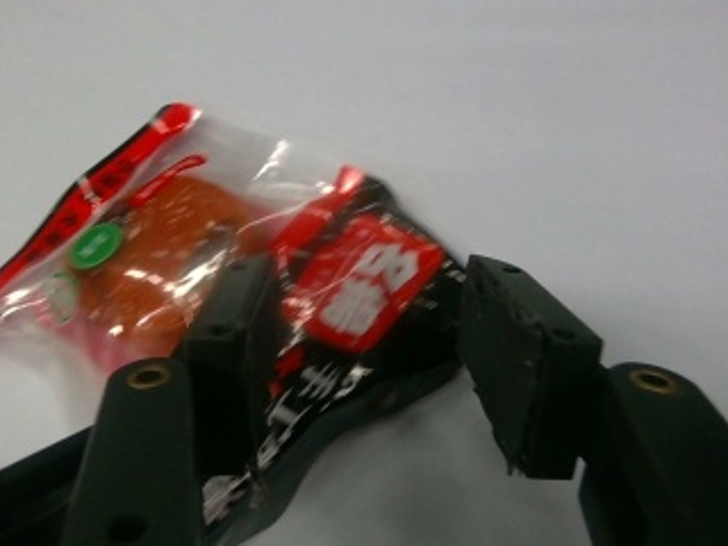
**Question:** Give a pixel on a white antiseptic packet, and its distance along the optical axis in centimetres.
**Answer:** This photo doesn't show any white antiseptic packet.

